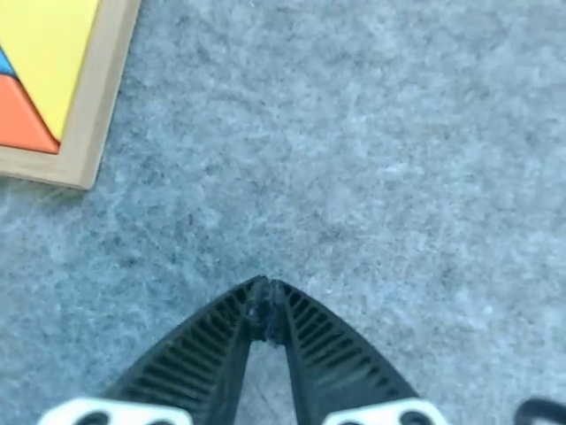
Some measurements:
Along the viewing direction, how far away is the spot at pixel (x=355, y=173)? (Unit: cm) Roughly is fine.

About 14cm.

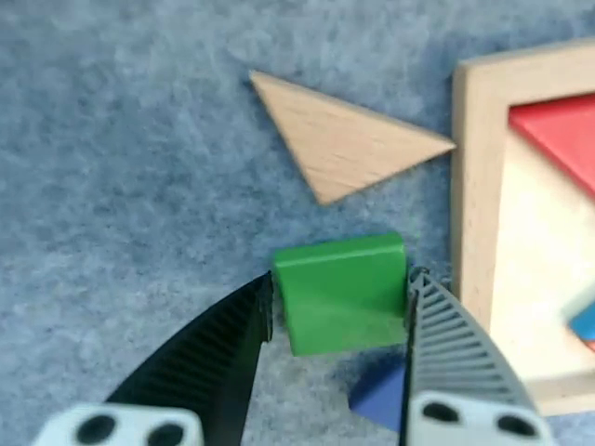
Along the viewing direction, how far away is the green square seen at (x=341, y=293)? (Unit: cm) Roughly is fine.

About 12cm.

